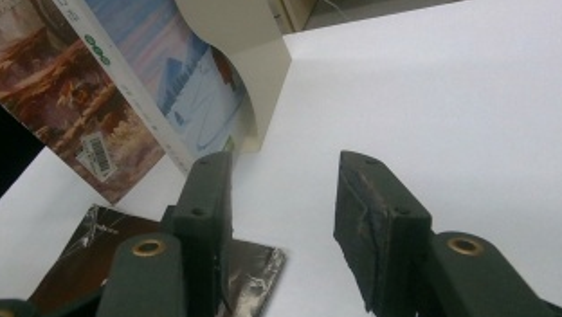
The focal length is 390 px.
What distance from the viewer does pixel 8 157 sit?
3.817 feet

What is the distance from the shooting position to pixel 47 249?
359 mm

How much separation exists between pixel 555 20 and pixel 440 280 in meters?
0.33

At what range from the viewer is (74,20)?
0.20m

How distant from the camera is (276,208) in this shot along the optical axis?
0.29m

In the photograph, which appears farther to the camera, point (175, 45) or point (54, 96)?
point (54, 96)

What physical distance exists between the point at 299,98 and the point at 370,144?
0.10 m

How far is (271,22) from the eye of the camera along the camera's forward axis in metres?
0.38

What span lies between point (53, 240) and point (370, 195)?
0.38 meters

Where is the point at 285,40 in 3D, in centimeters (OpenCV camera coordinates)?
(0.4, -13.6, 45.1)

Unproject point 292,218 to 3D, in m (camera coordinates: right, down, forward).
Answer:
(0.008, 0.043, 0.278)

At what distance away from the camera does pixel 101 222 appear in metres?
0.34

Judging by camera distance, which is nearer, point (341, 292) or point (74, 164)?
point (341, 292)

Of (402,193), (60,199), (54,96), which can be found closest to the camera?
(402,193)

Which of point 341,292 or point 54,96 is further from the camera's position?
point 54,96

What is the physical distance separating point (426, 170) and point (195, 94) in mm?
168

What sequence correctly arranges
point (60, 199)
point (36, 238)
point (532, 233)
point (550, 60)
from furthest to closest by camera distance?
point (60, 199) → point (36, 238) → point (550, 60) → point (532, 233)

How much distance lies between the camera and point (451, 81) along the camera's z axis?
0.31m

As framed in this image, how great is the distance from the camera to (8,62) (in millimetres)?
296

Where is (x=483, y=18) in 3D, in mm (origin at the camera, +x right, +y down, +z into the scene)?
(172, -119, 347)

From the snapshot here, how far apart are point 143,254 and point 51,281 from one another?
31.6 centimetres

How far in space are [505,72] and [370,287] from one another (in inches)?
10.85

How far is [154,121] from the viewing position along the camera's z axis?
0.25 metres
